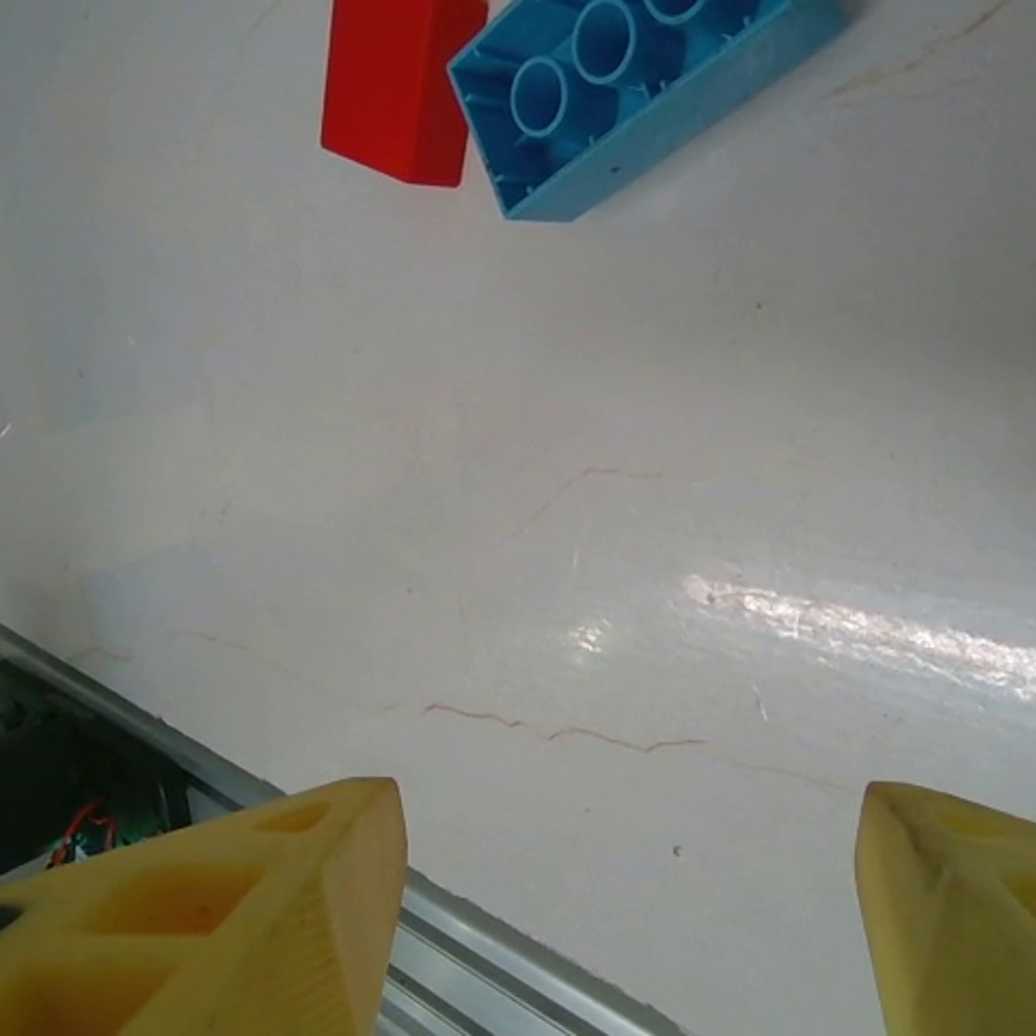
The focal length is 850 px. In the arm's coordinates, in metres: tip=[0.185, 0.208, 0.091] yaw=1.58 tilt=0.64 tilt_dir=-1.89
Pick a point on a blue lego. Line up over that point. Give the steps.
Blue lego: pixel (577, 91)
Spot straight below the gripper: (881, 605)
Error right in the picture: about -0.052 m
Error up in the picture: about 0.089 m
Picture right, in the arm's axes = (cos(yaw), sin(yaw)) = (cos(1.58), sin(1.58)) = (-0.009, 1.000)
Picture up, in the arm's axes = (-sin(yaw), cos(yaw)) = (-1.000, -0.009)
Move = error right * picture right + error up * picture up = -0.052 * (-0.009, 1.000) + 0.089 * (-1.000, -0.009) = (-0.089, -0.053) m
Target = tip + move = (0.185, 0.208) + (-0.089, -0.053) = (0.096, 0.155) m
Length of the move = sqrt((-0.089)^2 + (-0.053)^2) = 0.104 m
Lined up before moving (within 0.02 m)? 0.104 >= 0.02, so no
